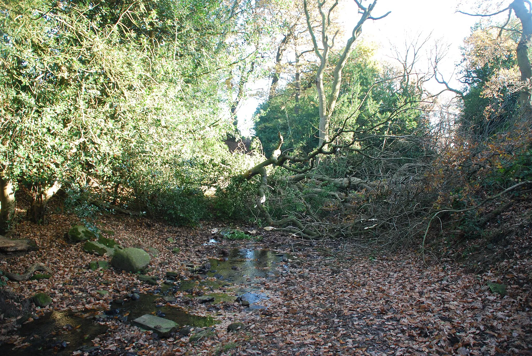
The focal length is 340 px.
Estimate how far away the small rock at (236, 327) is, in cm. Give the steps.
Edge pixels: (226, 328), (244, 325)
Physical size ≈ 27.7 cm
Apparent size = √((244 − 226)² + (328 − 325)²) = 18 px
Depth = focal length × physical size / apparent size = 340 × 27.7 / 18 = 523.2 cm
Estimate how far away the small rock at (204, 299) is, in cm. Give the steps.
Edge pixels: (196, 300), (214, 297)
Physical size ≈ 35.5 cm
Apparent size = √((214 − 196)² + (300 − 297)²) = 18 px
Depth = focal length × physical size / apparent size = 340 × 35.5 / 18 = 670.6 cm
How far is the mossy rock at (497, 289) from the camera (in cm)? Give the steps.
Edge pixels: (487, 283), (506, 285)
Physical size ≈ 31.7 cm
Apparent size = √((506 − 487)² + (285 − 283)²) = 19 px
Depth = focal length × physical size / apparent size = 340 × 31.7 / 19 = 567.3 cm
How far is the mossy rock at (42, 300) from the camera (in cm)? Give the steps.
Edge pixels: (32, 299), (52, 299)
Physical size ≈ 34.2 cm
Apparent size = 52 − 32 = 20 px
Depth = focal length × physical size / apparent size = 340 × 34.2 / 20 = 581.4 cm
